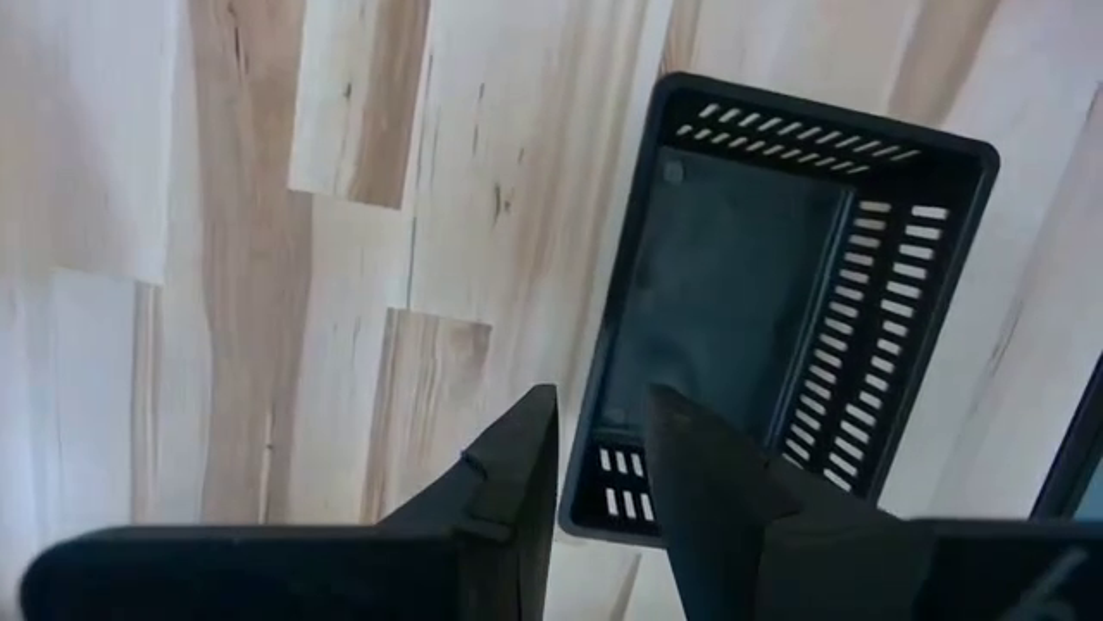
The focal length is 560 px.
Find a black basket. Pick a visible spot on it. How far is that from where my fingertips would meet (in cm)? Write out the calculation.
Where the fingertips would meet: pixel (607, 413), depth ≈ 11.0 cm
Black basket: pixel (805, 204), depth ≈ 22.6 cm
Forward = object depth − fingertip depth = 22.6 − 11.0 = 11.6 cm
Right of the fingertips ≈ 9.2 cm
Down from the fingertips ≈ -6.4 cm
Straight-line distance = √(forward² + right² + down²) = √(11.6² + 9.2² + (-6.4)²) = 16.1 cm
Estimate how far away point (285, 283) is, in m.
0.22
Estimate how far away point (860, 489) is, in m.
0.20
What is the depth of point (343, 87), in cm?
20.8
